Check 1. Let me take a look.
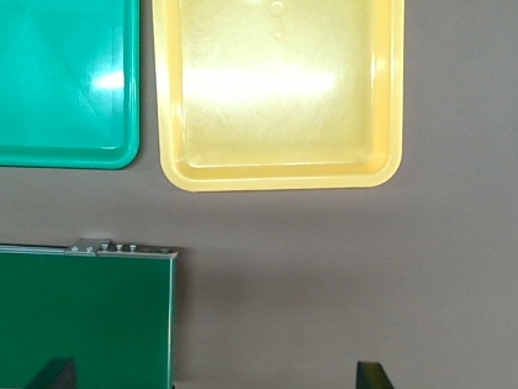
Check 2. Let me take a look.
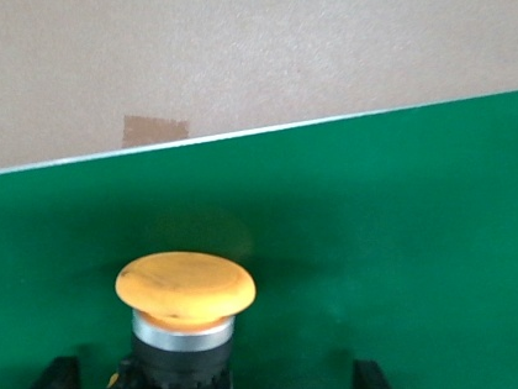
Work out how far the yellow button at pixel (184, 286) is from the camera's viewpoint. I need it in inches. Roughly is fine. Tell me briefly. It's 5 inches away.
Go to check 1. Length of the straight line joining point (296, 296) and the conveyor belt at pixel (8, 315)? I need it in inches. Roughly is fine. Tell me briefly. roughly 12 inches
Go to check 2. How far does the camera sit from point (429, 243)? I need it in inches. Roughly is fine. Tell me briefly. Point (429, 243) sits about 6 inches away.
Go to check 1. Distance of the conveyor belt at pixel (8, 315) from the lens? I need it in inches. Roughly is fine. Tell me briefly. 19 inches, roughly.
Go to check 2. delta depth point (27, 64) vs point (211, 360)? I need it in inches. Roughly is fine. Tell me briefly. by 3 inches
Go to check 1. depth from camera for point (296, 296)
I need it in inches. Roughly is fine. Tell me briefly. Looks like 22 inches.
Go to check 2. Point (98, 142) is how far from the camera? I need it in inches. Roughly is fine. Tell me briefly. Point (98, 142) sits about 9 inches away.
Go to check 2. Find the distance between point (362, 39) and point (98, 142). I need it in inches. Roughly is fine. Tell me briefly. Roughly 5 inches in a straight line.
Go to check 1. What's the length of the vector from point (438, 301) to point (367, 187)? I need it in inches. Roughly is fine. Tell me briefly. approx 7 inches
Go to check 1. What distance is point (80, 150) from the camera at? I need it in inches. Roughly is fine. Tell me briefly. It's roughly 21 inches from the lens.
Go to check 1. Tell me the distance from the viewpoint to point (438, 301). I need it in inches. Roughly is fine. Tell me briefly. It's about 23 inches away.
